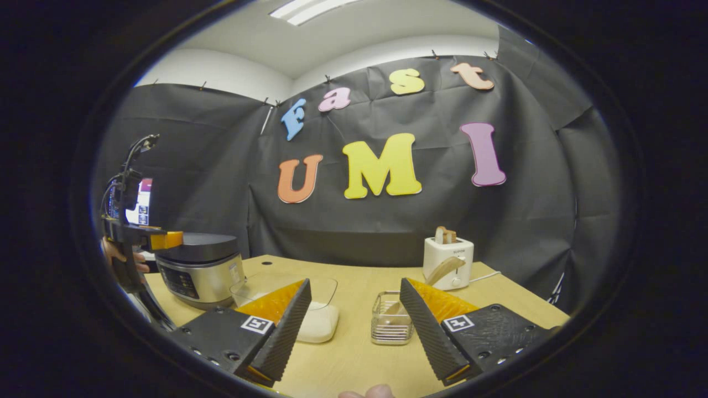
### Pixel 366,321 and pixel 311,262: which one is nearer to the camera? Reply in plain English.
Between pixel 366,321 and pixel 311,262, the one closer to the camera is pixel 366,321.

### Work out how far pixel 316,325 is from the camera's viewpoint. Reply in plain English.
Relative to the camera, pixel 316,325 sits at a depth of 10.4 in.

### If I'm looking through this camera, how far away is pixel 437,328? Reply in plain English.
In camera coordinates, pixel 437,328 has a depth of 2.5 in.

